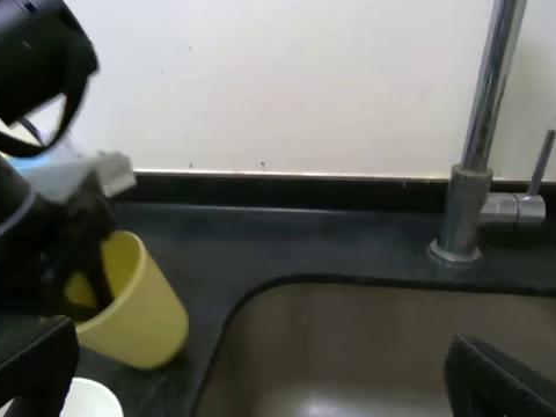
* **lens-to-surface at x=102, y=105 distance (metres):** 0.502
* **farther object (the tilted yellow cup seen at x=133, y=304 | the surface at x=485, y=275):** surface at x=485, y=275
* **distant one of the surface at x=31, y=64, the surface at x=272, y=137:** surface at x=272, y=137
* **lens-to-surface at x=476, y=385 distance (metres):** 0.085
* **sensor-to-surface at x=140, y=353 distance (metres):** 0.258
